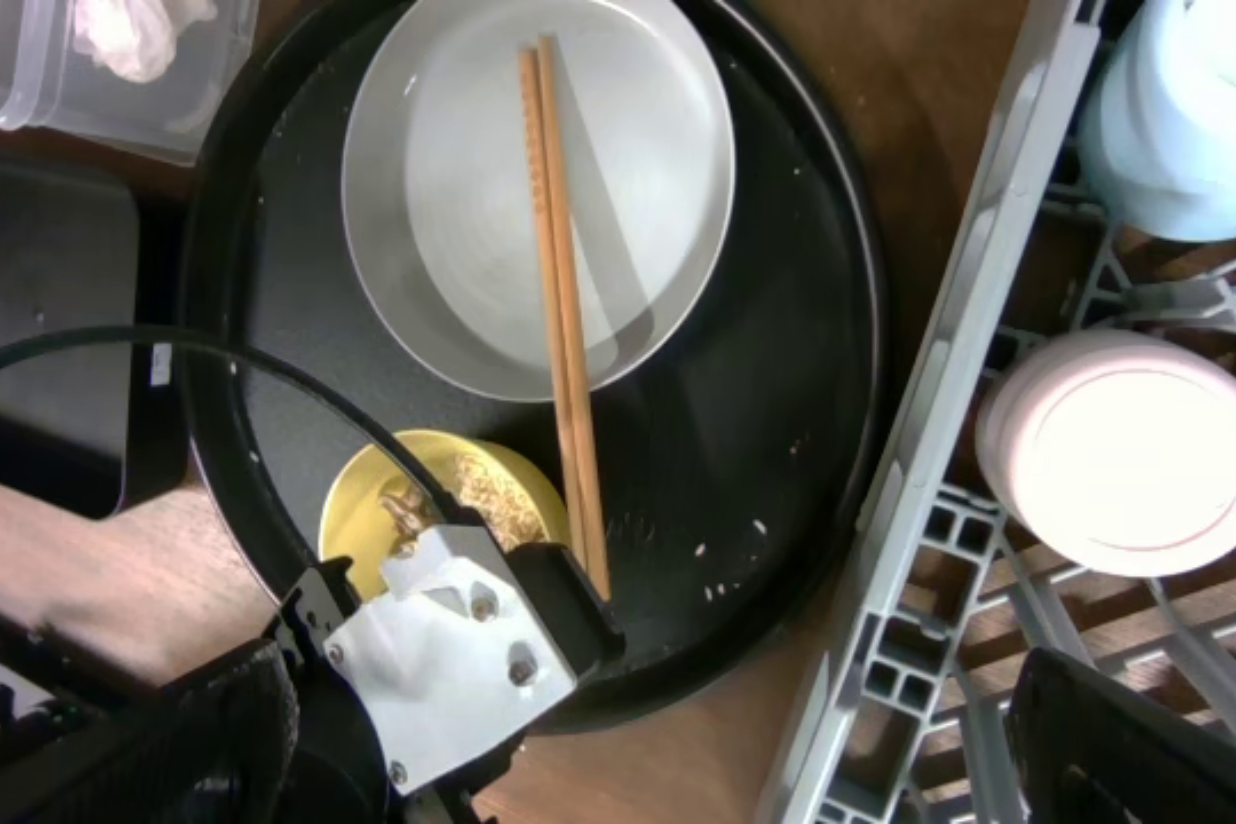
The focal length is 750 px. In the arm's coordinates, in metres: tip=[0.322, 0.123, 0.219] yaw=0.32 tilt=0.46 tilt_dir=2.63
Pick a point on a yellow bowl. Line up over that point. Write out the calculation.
Yellow bowl: at (355, 536)
Going straight down, the gripper lands at: (817, 451)
Error right in the image ~ -0.208 m
Error up in the image ~ -0.048 m
Image right, in the arm's axes = (cos(yaw), sin(yaw)) = (cos(0.32), sin(0.32)) = (0.949, 0.315)
Image up, in the arm's axes = (-sin(yaw), cos(yaw)) = (-0.315, 0.949)
Move = error right * image right + error up * image up = -0.208 * (0.949, 0.315) + (-0.048) * (-0.315, 0.949) = (-0.182, -0.111) m
Target = tip + move = (0.322, 0.123) + (-0.182, -0.111) = (0.140, 0.012) m
Distance to move = sqrt((-0.182)**2 + (-0.111)**2) = 0.213 m
Lined up before the move (within 0.02 m)? 0.213 >= 0.02, so no
